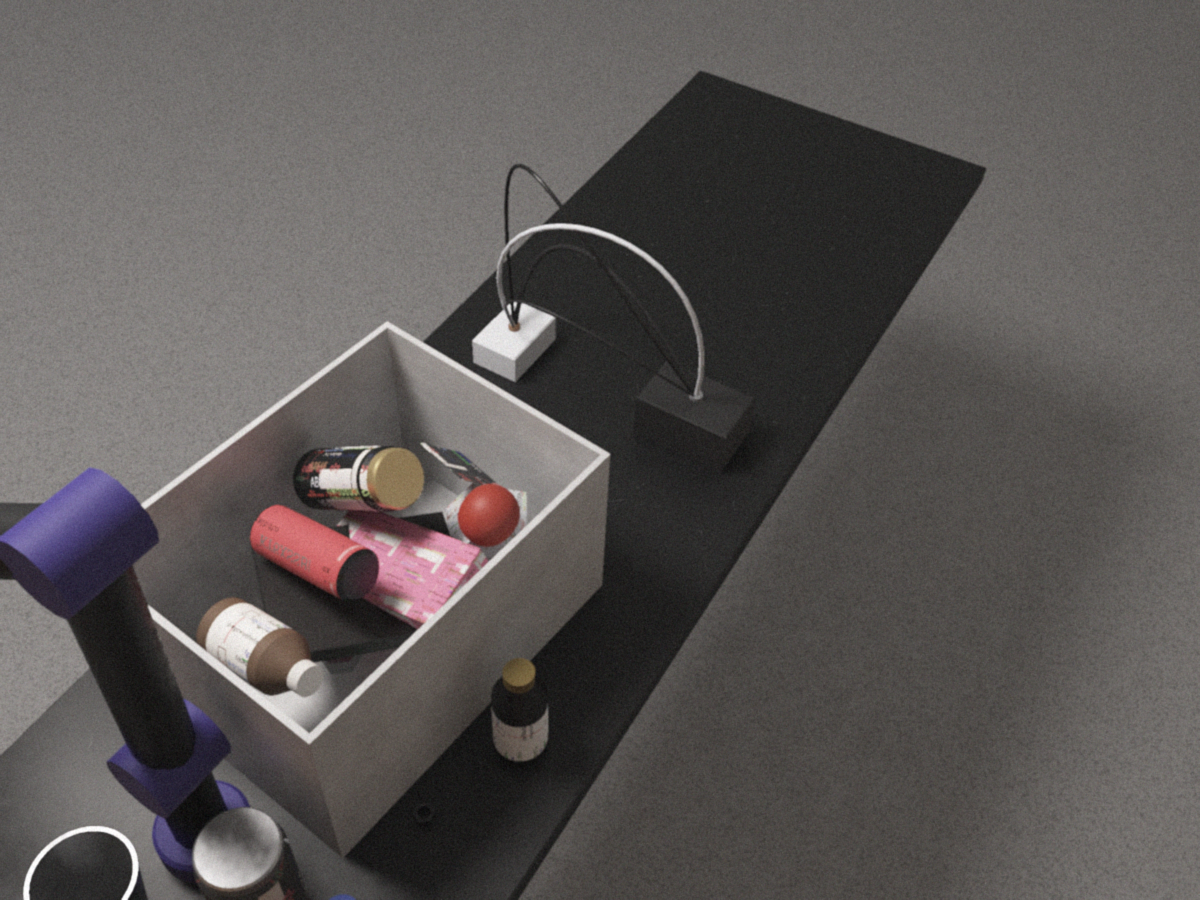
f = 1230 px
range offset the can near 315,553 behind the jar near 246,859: 150 mm
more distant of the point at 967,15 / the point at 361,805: the point at 967,15
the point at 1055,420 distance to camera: 2775 mm
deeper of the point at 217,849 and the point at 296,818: the point at 296,818
